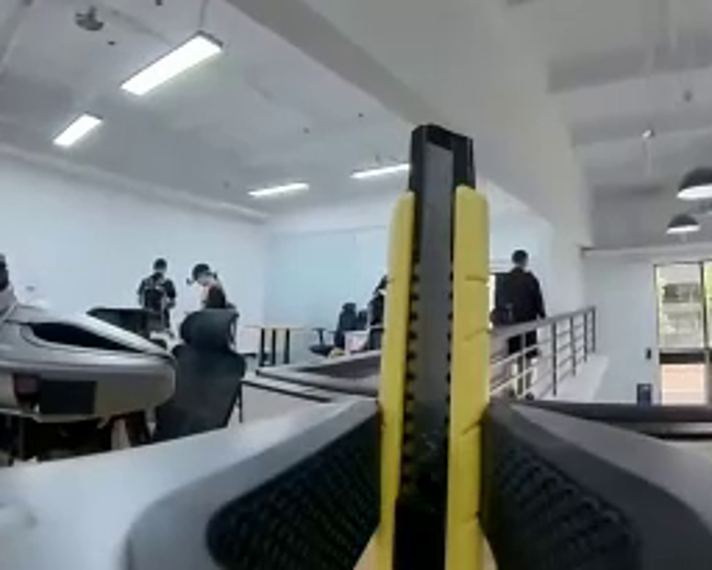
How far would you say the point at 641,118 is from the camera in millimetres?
4318

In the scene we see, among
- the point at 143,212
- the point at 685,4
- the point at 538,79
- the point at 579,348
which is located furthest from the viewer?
the point at 143,212

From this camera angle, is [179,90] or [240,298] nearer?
[179,90]

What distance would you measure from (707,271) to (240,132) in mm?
8012

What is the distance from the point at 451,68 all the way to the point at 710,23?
3.00 m

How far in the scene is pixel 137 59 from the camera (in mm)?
4168

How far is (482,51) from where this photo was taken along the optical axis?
99.02 inches

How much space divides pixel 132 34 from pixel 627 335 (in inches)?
320.97

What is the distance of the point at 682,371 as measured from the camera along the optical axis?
592.7cm

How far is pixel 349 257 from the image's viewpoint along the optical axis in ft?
22.94

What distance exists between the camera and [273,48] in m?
3.93

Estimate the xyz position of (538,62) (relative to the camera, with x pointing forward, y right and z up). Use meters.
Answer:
(3.731, 1.866, 2.325)

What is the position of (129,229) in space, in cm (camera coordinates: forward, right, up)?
(654.8, -364.8, 79.2)

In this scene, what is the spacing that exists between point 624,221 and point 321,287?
5.36 meters

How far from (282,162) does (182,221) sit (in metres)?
2.01

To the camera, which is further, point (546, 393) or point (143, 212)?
point (143, 212)

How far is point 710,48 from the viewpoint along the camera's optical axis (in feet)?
9.28

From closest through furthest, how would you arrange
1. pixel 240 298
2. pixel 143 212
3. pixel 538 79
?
1. pixel 538 79
2. pixel 143 212
3. pixel 240 298

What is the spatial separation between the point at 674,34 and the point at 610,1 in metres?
0.94

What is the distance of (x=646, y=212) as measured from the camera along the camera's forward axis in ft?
19.48

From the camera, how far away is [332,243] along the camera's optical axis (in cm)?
718.5

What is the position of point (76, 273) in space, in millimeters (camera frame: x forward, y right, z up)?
(5982, -4177, 51)

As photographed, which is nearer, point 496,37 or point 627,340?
point 496,37
